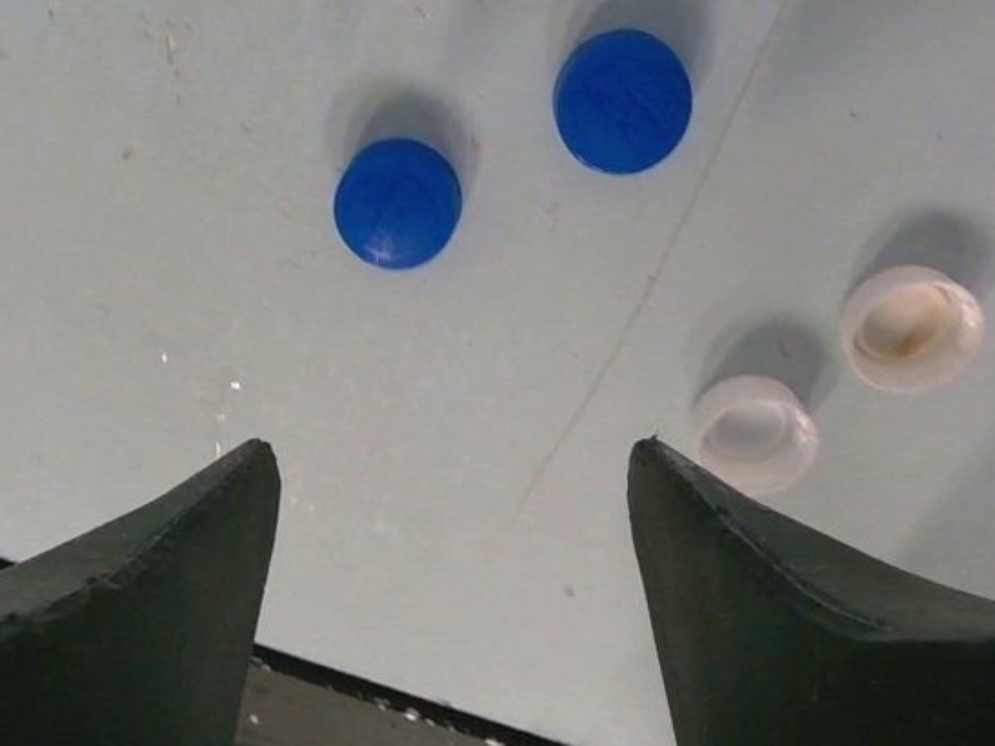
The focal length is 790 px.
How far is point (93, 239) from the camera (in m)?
0.209
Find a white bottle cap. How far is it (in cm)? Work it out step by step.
Location: (910, 326)
Edges: (912, 266), (912, 392)
Span in pixels = 392 - 266 = 126 px
True span ~ 3.2 cm
Depth = focal length * true span / span in pixels = 790 * 3.2 / 126 = 20.1 cm
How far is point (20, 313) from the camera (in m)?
0.222
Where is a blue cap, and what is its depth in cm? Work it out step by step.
Location: (621, 86)
Edges: (623, 30), (623, 173)
Span in pixels = 173 - 30 = 143 px
True span ~ 3.0 cm
Depth = focal length * true span / span in pixels = 790 * 3.0 / 143 = 16.6 cm
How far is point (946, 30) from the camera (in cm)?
16.7
